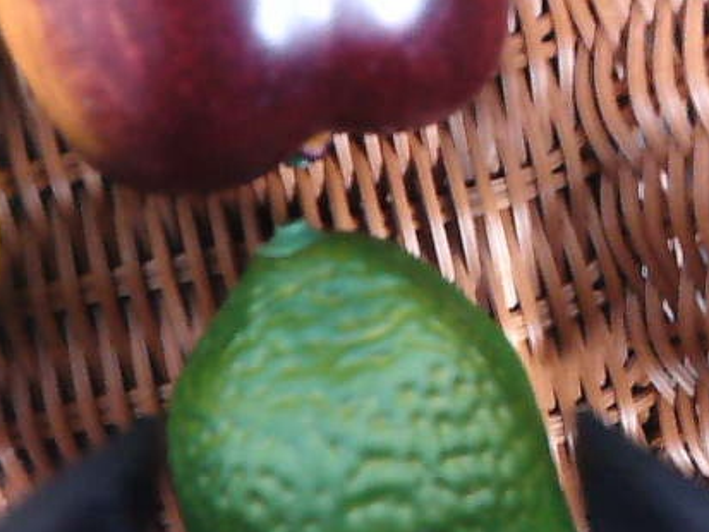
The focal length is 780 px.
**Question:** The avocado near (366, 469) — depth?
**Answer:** 9.0 cm.

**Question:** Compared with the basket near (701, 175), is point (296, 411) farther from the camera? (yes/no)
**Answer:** No.

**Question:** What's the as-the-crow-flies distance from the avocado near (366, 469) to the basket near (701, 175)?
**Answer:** 7.2 cm.

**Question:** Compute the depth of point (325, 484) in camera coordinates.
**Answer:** 9.0 cm.

